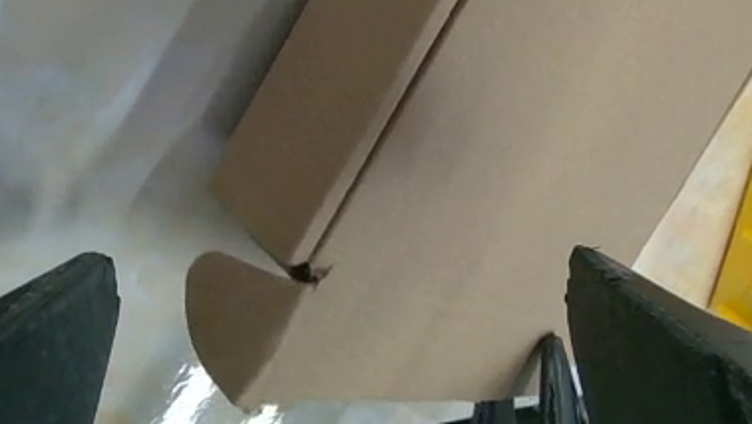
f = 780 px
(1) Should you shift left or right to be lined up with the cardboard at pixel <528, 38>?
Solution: right
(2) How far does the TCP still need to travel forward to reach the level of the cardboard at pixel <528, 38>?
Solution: About 48mm, forward only.
